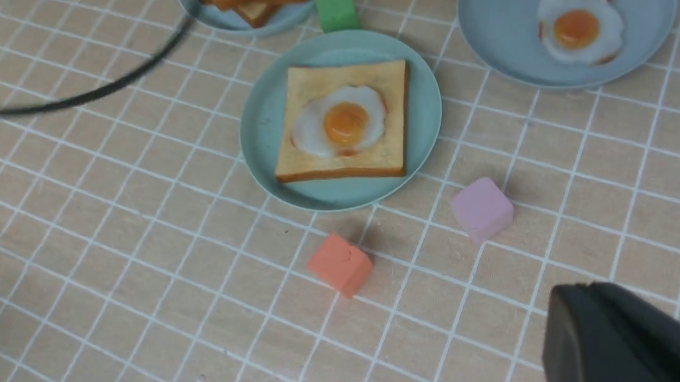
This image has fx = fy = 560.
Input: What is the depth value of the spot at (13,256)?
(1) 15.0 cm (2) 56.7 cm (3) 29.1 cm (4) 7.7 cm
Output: (2)
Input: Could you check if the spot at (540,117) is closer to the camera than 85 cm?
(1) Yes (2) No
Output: (1)
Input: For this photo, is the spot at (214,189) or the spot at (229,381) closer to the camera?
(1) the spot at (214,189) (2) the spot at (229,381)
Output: (2)
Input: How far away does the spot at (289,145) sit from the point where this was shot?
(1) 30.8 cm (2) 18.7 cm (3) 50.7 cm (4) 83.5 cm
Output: (3)
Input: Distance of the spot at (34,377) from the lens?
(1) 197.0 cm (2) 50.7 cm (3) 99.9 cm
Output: (2)
